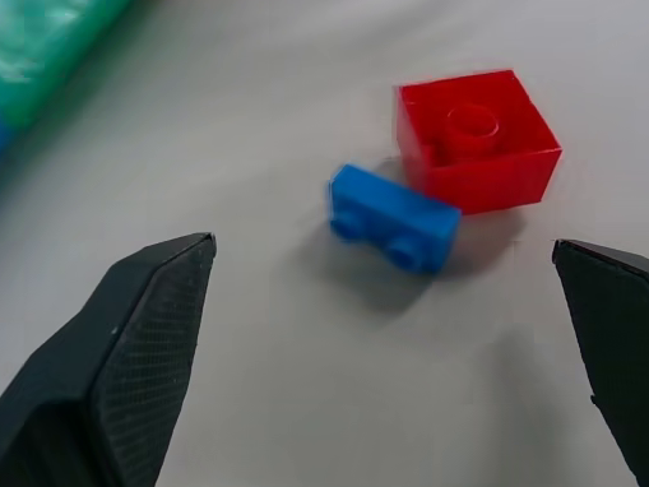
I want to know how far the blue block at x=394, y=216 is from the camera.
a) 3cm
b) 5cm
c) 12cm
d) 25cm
c
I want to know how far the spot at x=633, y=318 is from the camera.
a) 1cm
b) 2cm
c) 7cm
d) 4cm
c
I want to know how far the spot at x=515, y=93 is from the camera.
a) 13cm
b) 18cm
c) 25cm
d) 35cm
a
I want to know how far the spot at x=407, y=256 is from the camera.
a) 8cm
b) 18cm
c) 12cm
c
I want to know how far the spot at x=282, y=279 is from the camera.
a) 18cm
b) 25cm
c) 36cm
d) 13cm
d
